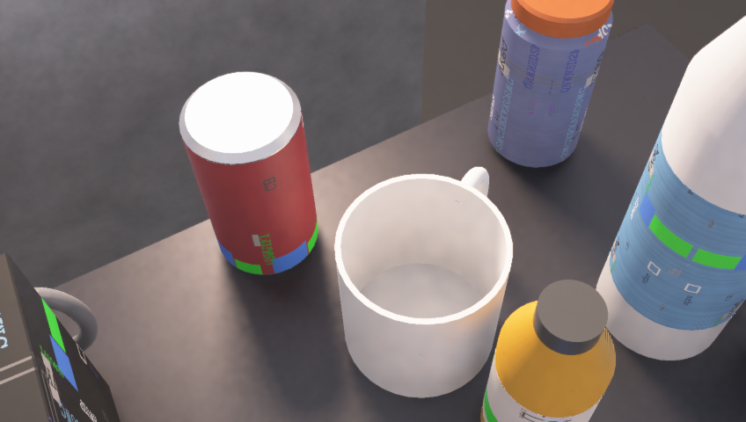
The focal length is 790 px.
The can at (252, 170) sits 16.4 inches from the camera.
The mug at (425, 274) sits 19.7 inches from the camera.
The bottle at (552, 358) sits 13.6 inches from the camera.
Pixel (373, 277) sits 19.7 inches from the camera.
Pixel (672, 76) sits 23.6 inches from the camera.
